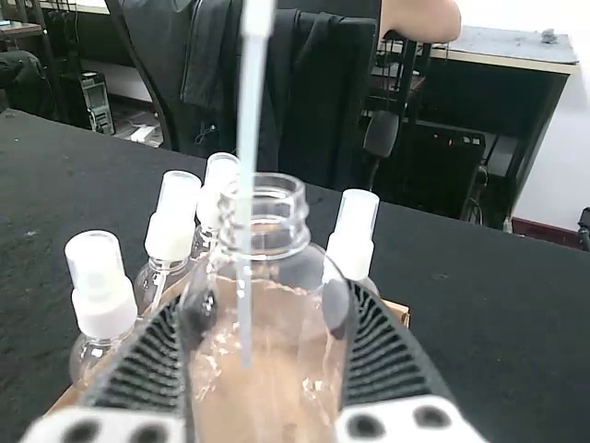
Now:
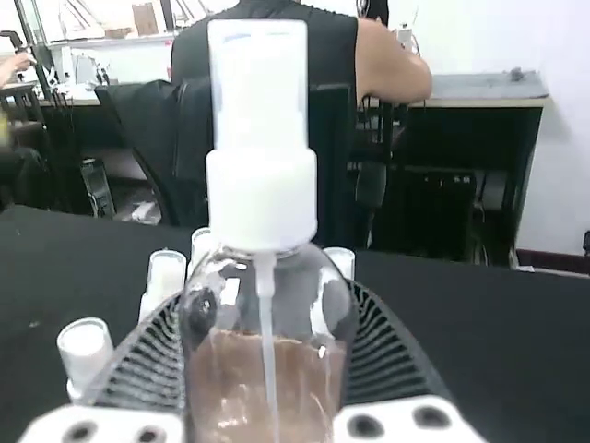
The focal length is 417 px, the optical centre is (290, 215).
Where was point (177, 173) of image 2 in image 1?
[185, 97]
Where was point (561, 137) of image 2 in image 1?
[582, 108]
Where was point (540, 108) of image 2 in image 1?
[567, 75]
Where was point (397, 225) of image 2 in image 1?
[399, 179]
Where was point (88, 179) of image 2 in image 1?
[88, 93]
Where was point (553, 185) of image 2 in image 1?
[562, 158]
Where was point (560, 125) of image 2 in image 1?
[583, 95]
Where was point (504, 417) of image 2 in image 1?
[495, 376]
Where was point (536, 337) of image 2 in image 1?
[535, 304]
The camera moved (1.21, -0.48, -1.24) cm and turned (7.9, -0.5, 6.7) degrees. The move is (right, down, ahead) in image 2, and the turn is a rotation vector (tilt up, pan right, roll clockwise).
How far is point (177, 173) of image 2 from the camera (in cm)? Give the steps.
Match in image 1: (185, 97)
Lens distortion: small
Without the rotation = (185, 97) rotated by (-7.9, 0.5, -6.7) degrees = (182, 170)
Disparity in x = 182 - 177 = 5 px, too small to triangulate
Depth by eye ~ 70.0 cm
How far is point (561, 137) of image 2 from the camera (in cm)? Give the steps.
Match in image 1: (582, 108)
Lens distortion: small
Without the rotation = (582, 108) rotated by (-7.9, 0.5, -6.7) degrees = (568, 135)
Disparity in x = 568 - 561 = 7 px, too small to triangulate
Depth by eye ~ 156.5 cm
